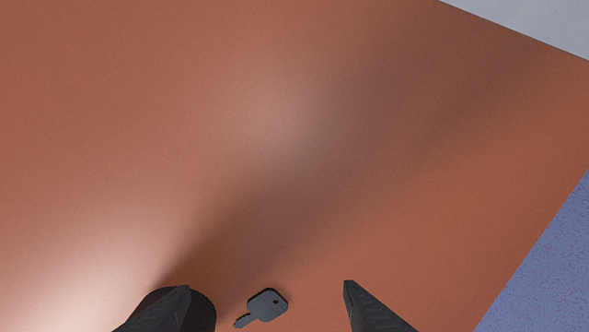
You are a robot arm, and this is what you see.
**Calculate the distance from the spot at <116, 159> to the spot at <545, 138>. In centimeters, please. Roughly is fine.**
26 centimeters

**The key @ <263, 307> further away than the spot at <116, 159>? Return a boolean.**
True

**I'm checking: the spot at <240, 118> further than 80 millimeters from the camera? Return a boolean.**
True

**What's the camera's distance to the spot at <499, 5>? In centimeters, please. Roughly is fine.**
82 centimeters

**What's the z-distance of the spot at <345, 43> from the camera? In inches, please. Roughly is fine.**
5 inches

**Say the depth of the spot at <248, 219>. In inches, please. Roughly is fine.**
6 inches

